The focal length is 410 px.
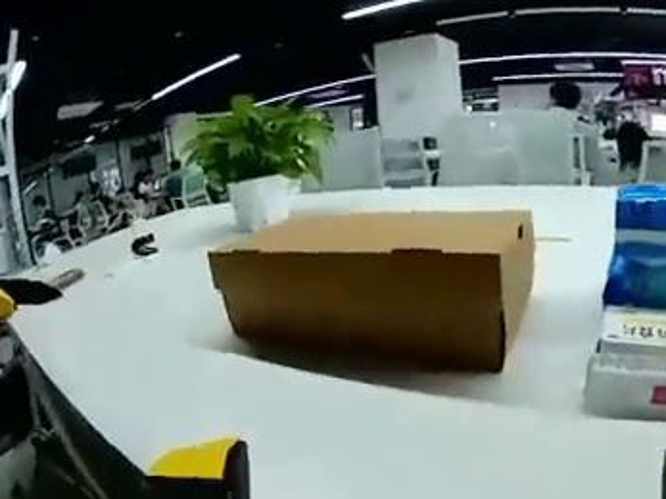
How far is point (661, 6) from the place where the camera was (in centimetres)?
291.5

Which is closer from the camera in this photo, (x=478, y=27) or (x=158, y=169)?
(x=478, y=27)

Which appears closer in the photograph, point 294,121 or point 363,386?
point 363,386

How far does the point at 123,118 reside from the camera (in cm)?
543.6

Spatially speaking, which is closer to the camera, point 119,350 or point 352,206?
point 119,350

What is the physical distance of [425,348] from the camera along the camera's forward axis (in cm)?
30.3

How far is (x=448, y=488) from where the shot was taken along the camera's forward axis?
0.18 metres

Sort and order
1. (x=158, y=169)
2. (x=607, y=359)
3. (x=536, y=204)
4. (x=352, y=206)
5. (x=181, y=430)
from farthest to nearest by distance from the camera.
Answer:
(x=158, y=169), (x=352, y=206), (x=536, y=204), (x=181, y=430), (x=607, y=359)

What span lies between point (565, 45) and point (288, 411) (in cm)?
573.0

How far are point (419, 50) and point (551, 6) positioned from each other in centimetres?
193.0

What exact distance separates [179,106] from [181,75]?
2.324ft

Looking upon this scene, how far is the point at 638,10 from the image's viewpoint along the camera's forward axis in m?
3.12

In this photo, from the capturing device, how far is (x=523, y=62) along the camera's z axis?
456.6 cm

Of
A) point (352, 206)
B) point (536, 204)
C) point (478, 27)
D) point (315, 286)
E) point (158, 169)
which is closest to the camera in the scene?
point (315, 286)

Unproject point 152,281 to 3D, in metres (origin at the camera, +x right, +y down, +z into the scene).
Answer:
(-0.351, 0.054, 0.721)

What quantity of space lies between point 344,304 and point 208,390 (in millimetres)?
145

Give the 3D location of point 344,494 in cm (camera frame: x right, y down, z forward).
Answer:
(-0.1, 13.6, 19.8)

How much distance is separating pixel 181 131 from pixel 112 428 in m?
5.95

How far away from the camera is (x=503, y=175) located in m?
1.24

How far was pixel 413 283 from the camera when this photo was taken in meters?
0.29

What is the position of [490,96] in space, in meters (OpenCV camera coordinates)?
(2.006, -2.091, 4.864)

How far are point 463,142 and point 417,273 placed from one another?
1167 mm

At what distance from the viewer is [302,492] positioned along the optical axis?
205 mm
